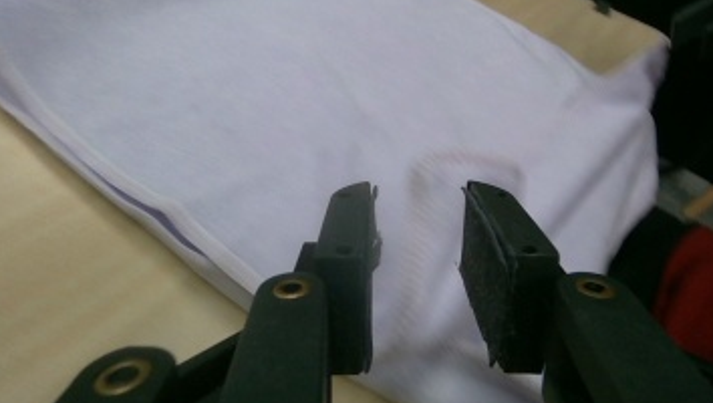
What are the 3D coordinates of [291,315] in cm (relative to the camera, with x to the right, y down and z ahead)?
(-1.0, 1.7, 6.5)

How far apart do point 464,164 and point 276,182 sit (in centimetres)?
10.7

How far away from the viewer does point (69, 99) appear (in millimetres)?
224

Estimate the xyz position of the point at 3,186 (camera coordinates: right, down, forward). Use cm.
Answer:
(-14.4, -0.6, 18.5)

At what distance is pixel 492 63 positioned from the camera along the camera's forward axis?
1.123 ft

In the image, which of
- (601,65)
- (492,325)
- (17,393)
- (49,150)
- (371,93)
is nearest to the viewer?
(492,325)

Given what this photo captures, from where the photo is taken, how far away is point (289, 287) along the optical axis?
73 millimetres

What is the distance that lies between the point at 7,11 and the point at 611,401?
0.305 metres

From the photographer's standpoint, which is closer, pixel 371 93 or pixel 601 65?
pixel 371 93

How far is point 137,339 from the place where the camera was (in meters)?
0.156

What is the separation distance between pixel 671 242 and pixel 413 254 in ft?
0.676

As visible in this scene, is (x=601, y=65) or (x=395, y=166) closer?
(x=395, y=166)

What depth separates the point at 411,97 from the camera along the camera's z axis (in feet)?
0.949

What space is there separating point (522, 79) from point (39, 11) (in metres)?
0.318

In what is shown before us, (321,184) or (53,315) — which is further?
(321,184)

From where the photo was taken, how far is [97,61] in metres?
0.246

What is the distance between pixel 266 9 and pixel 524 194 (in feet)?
0.737

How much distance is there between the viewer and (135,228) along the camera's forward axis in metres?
0.185

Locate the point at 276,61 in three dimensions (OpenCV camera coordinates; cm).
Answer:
(-5.1, -9.0, 28.1)

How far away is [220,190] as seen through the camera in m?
0.204

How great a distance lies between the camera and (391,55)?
31.9 centimetres

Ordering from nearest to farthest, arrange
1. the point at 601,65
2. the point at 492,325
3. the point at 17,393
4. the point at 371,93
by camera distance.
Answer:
the point at 492,325
the point at 17,393
the point at 371,93
the point at 601,65

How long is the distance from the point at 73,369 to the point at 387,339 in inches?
4.17
